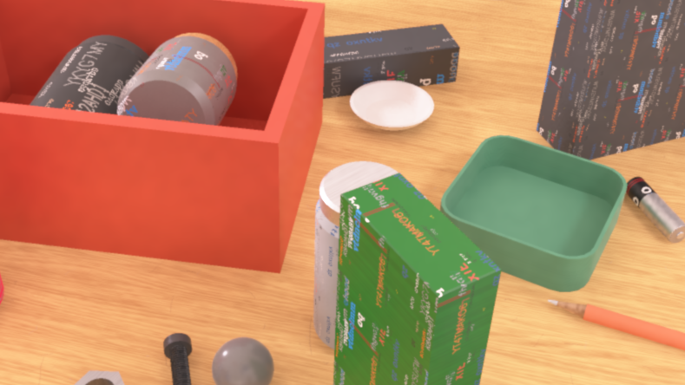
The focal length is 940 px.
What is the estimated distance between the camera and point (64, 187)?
672mm

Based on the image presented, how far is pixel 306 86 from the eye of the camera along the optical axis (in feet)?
2.356

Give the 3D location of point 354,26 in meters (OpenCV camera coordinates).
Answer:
(0.013, -0.176, 0.988)

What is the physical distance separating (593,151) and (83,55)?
43.7cm

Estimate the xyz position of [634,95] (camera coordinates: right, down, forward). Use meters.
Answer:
(0.246, -0.082, 0.787)

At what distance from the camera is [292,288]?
0.684m

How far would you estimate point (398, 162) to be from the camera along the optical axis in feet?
2.643

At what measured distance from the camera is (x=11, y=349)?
63.1 cm

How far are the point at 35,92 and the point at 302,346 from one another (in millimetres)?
389

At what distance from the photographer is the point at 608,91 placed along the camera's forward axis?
0.771 m

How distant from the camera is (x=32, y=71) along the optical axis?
845 mm

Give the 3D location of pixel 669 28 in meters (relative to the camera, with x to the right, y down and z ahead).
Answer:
(0.265, -0.133, 0.754)

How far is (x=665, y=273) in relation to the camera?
0.708m

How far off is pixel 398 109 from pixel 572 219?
0.200 metres

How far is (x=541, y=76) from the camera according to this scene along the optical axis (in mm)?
922

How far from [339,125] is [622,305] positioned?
0.301 meters
